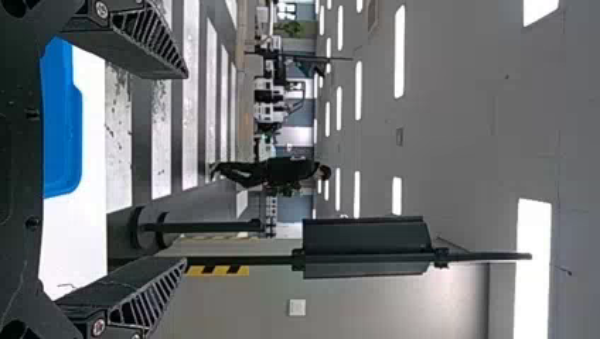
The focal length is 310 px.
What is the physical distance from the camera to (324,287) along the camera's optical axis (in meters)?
2.296

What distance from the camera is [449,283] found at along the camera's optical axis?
7.846 feet

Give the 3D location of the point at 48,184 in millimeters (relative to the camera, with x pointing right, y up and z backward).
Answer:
(-332, -22, -400)

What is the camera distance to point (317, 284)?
7.507 feet

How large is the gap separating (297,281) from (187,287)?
0.800 m

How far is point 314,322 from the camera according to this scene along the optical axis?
7.449 ft

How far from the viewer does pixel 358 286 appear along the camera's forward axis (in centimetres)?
231.3

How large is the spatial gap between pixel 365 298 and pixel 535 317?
1.164 meters

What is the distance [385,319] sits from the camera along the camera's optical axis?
2.310 meters

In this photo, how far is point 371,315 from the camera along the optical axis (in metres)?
2.315

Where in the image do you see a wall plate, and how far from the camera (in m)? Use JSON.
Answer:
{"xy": [297, 308], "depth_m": 2.250}

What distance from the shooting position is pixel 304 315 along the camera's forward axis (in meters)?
2.254

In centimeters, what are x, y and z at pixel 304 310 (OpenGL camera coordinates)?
(3.2, -105.4, -225.6)
